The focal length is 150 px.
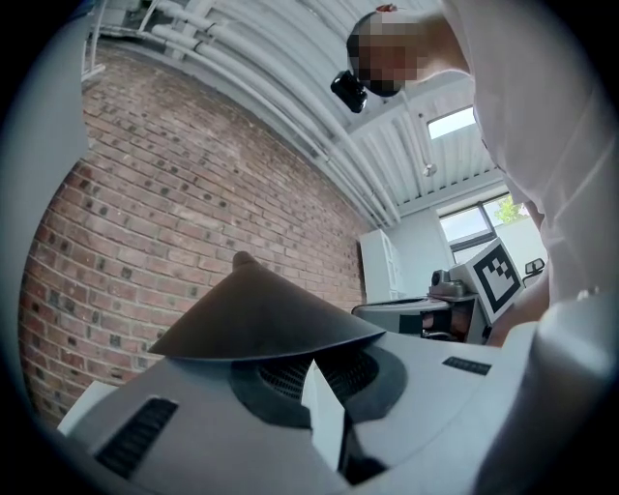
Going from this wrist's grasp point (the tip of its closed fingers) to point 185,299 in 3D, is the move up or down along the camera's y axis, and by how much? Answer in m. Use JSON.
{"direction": "down", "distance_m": 0.145}

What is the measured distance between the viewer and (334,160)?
1472mm

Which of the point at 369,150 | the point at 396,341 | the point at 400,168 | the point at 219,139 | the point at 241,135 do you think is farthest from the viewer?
the point at 400,168

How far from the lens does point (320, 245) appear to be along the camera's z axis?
1.15 meters

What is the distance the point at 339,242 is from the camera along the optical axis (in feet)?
4.62

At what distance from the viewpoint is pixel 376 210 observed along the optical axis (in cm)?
231.8

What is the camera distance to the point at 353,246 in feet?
5.35

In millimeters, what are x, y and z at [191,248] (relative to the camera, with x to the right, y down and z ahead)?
(-469, 14, 488)

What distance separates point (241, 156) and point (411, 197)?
2.94 metres

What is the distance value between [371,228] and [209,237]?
2.49m

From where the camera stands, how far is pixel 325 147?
1318 mm

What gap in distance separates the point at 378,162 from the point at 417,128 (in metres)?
0.70

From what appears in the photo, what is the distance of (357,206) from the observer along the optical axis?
2191mm

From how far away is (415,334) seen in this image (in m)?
0.11

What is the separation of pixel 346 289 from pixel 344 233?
0.60m

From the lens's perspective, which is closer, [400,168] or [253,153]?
[253,153]

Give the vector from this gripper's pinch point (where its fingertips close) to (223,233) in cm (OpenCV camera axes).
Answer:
(-40.0, -10.7, 49.7)

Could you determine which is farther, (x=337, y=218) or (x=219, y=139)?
(x=337, y=218)

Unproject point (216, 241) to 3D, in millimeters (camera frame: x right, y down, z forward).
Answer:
(-409, -18, 573)

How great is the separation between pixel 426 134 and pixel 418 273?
2058 millimetres

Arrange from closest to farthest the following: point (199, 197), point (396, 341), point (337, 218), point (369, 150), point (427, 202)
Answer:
point (396, 341), point (199, 197), point (337, 218), point (369, 150), point (427, 202)

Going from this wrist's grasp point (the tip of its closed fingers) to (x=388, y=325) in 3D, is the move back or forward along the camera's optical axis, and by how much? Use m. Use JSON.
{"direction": "forward", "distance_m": 0.020}

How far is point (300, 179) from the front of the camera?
119.9 centimetres

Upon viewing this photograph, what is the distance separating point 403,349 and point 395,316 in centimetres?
8.7

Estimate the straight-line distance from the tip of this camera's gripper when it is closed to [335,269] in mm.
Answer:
1125

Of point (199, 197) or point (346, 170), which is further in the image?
point (346, 170)

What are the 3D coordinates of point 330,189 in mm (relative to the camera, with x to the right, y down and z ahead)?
(229, -648, 1605)
